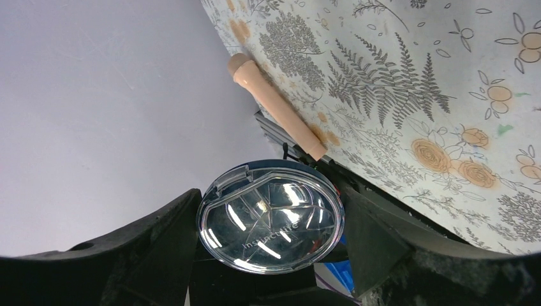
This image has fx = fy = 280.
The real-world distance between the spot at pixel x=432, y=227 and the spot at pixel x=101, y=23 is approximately 672 mm.
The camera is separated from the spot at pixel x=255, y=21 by 379 mm.
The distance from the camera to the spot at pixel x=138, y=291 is 75 mm.
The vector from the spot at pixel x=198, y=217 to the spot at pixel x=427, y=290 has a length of 97 mm.
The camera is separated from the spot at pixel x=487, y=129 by 186 mm.
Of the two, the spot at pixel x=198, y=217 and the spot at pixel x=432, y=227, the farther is the spot at pixel x=432, y=227.
